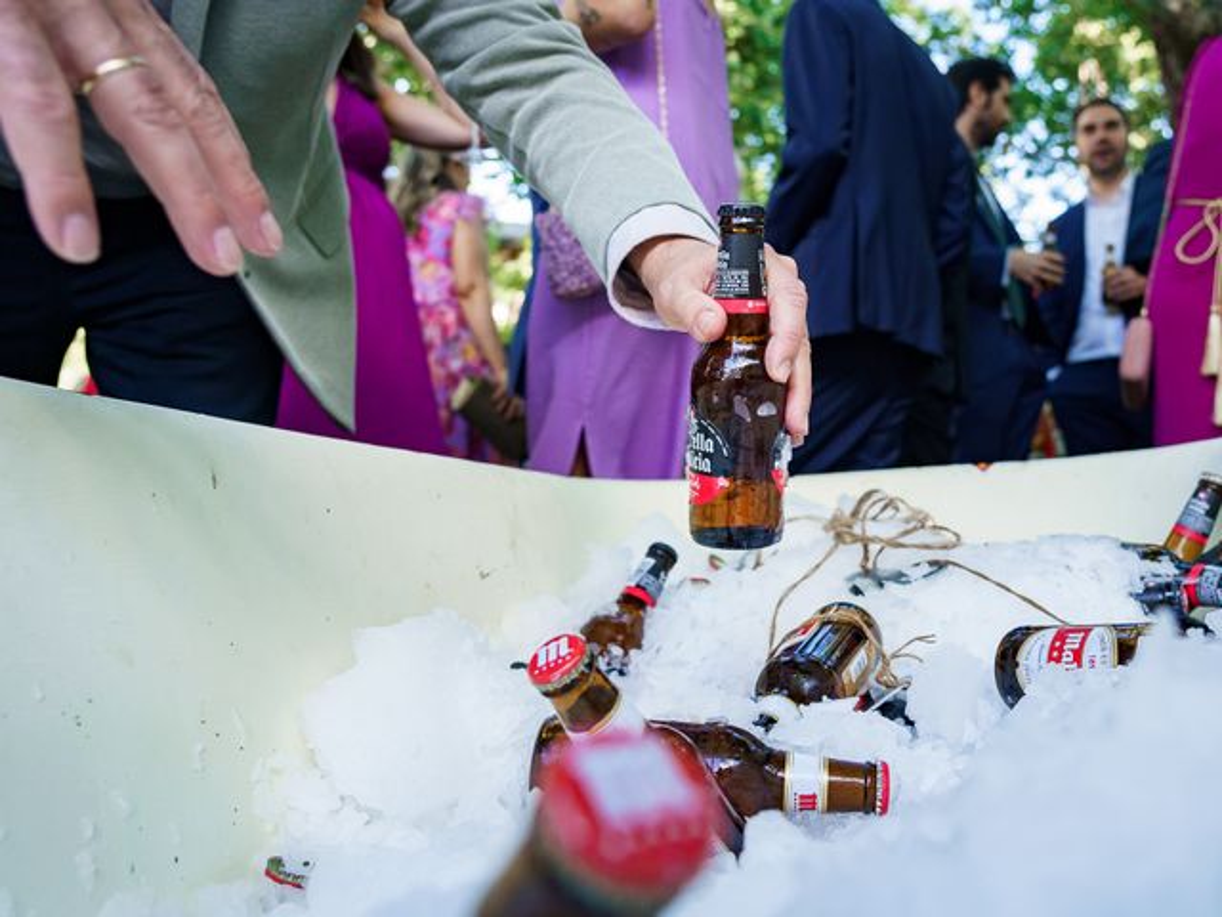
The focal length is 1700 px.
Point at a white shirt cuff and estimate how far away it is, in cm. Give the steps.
Location: (636, 235)
Edge pixels: (615, 310), (676, 205)
Span in pixels = √((676 − 615)² + (310 − 205)²) = 121 px
Real span ≈ 7.5 cm
Distance from the camera = focal length × real span / span in pixels = 1700 × 7.5 / 121 = 105.4 cm
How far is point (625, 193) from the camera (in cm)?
104.7
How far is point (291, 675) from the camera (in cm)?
98.7
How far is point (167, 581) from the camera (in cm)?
92.0
